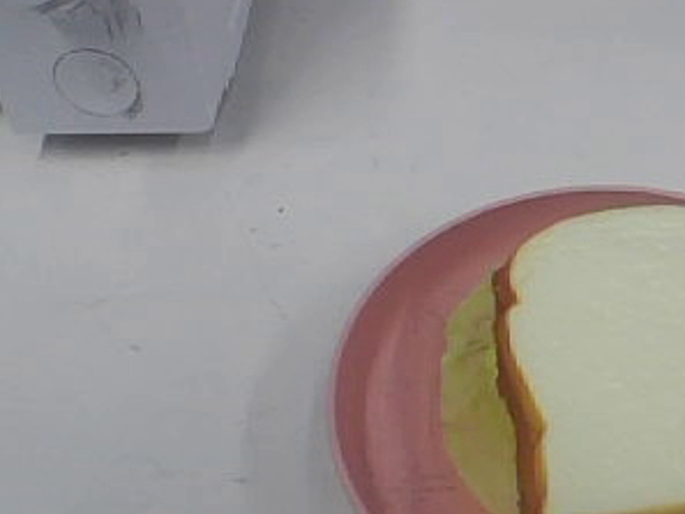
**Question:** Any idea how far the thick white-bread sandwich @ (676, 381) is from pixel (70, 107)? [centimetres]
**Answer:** 30.7 cm

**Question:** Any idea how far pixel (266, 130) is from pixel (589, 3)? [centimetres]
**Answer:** 19.2 cm

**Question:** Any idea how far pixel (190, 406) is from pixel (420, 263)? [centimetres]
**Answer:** 10.4 cm

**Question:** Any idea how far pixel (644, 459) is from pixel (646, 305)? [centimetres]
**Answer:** 6.4 cm

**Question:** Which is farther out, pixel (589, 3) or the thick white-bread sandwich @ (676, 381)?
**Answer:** pixel (589, 3)

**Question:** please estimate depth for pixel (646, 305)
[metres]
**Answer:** 0.390 m

